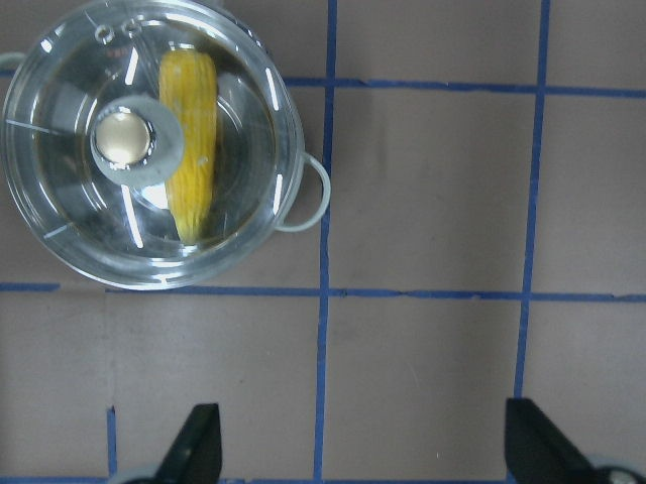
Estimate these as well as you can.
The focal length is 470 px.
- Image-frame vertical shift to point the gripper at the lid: Up
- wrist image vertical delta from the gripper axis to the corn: 0.180 meters up
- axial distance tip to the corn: 0.279 meters
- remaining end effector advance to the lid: 0.187 meters
